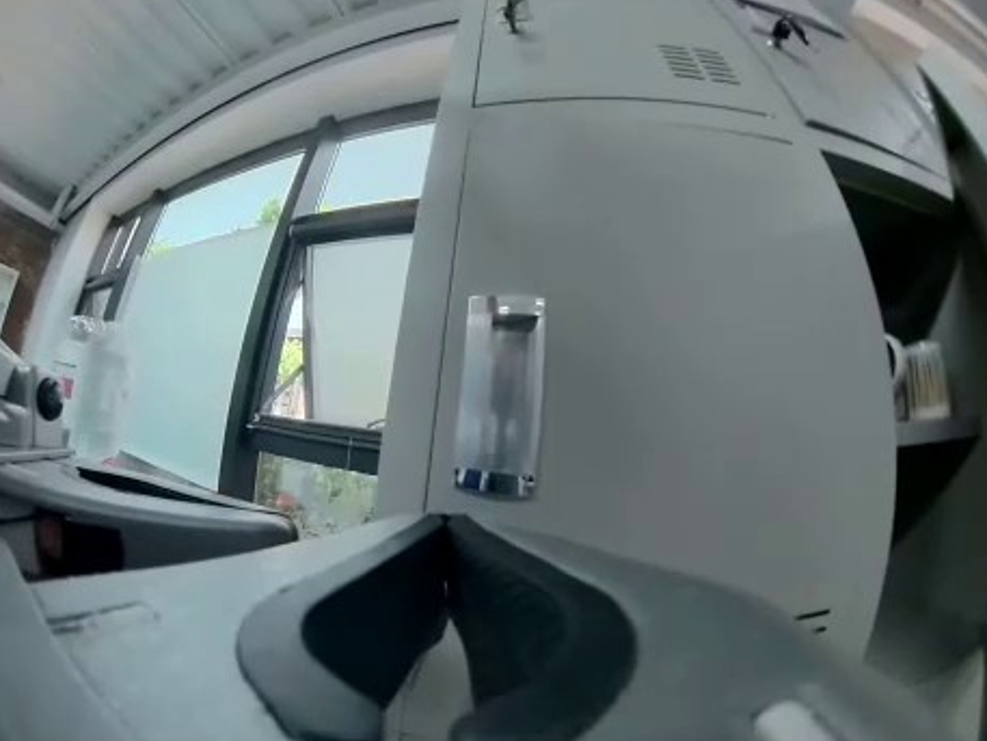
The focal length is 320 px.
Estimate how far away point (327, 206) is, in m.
1.442
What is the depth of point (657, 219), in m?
0.172
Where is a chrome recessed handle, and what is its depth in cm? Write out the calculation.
Pixel: (499, 398)
Opposite edges: (493, 495), (509, 295)
Size in the image = √((509 − 493)² + (495 − 295)²) = 201 px
Physical size ≈ 10.8 cm
Depth = focal length × physical size ÷ size in the image = 320 × 10.8 ÷ 201 = 17.2 cm
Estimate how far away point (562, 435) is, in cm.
15.5
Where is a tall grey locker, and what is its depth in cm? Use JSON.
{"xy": [666, 297], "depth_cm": 15.9}
